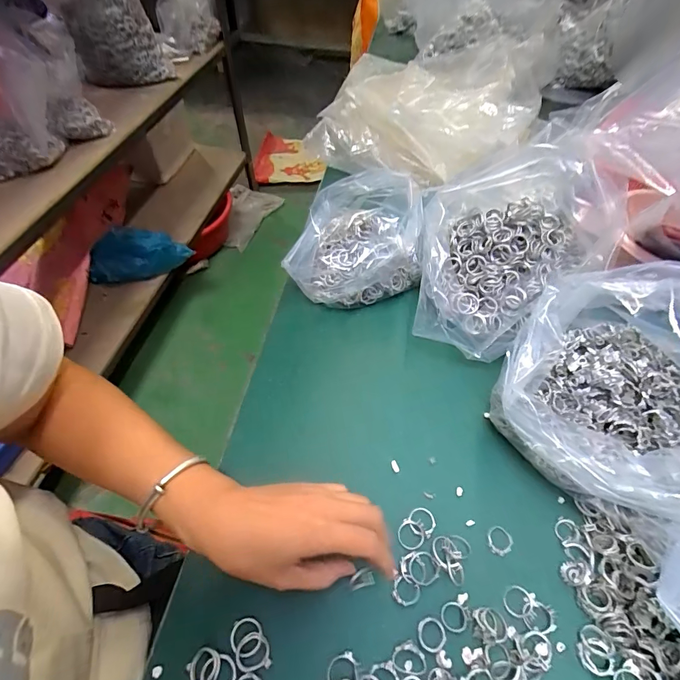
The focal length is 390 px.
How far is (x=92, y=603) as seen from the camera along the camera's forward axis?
0.317m

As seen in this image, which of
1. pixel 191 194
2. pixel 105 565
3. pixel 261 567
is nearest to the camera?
pixel 261 567

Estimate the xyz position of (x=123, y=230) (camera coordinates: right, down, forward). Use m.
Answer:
(-0.619, -0.313, 1.104)

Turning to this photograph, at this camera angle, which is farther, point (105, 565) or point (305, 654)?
point (105, 565)

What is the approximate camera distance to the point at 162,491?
0.270 meters

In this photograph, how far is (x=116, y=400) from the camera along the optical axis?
319 mm

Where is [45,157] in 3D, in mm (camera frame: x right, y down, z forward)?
(-592, -367, 775)

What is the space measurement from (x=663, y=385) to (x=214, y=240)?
1.391 metres

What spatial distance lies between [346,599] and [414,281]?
327 mm

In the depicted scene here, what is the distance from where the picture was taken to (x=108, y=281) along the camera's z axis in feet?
3.730

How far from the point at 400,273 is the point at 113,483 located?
35.2 cm

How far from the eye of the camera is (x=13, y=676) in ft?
0.565

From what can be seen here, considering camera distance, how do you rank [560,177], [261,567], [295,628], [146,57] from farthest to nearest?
1. [146,57]
2. [560,177]
3. [295,628]
4. [261,567]

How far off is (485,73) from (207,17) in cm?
77.5

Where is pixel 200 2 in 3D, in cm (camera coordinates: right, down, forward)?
(-40.5, -97.8, 111.9)

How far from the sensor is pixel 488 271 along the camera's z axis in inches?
16.27

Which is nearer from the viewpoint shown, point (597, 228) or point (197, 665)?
point (197, 665)

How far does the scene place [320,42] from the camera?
1.951 metres

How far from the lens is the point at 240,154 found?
1461mm

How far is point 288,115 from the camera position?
190.4cm

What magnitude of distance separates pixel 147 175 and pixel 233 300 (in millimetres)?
538

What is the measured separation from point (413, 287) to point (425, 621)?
327 millimetres

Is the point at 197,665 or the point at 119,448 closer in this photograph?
the point at 197,665
